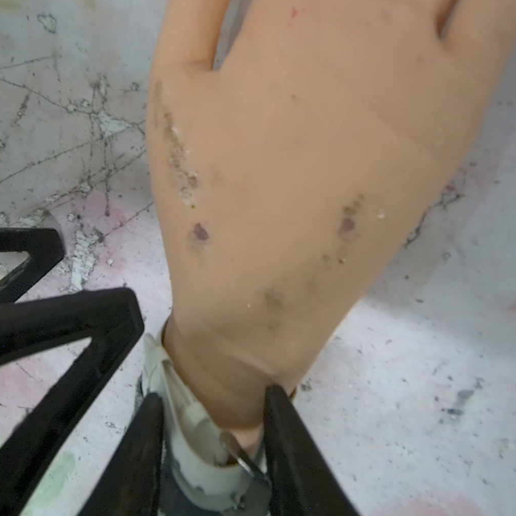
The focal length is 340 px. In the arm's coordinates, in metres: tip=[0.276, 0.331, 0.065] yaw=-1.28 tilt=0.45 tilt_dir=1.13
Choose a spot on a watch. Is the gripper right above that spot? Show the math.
Watch: pixel (201, 465)
Going straight down, the gripper lands at: (211, 409)
Offset right in the picture: about 0.001 m
Offset up in the picture: about -0.009 m
Picture right, in the arm's axes = (cos(yaw), sin(yaw)) = (cos(-1.28), sin(-1.28)) = (0.287, -0.958)
Picture up, in the arm's axes = (-sin(yaw), cos(yaw)) = (0.958, 0.287)
Move = offset right * picture right + offset up * picture up = 0.001 * (0.287, -0.958) + (-0.009) * (0.958, 0.287) = (-0.008, -0.004) m
Target = tip + move = (0.276, 0.331) + (-0.008, -0.004) = (0.268, 0.327) m
Distance to move = sqrt((-0.008)^2 + (-0.004)^2) = 0.009 m
Lined up (within 0.02 m)? 0.009 < 0.02, so yes
